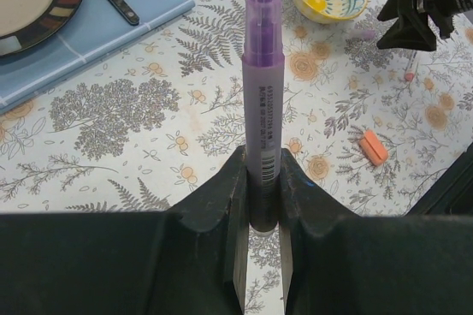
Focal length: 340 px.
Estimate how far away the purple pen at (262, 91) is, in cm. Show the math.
Real size ~ 1.0 cm
Opposite edges: (244, 91), (282, 91)
Size in the image = 282 - 244 = 38 px
Depth = focal length * real size / size in the image = 340 * 1.0 / 38 = 8.9 cm
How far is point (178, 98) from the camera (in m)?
0.39
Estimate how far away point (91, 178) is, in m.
0.33
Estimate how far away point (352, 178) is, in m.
0.42
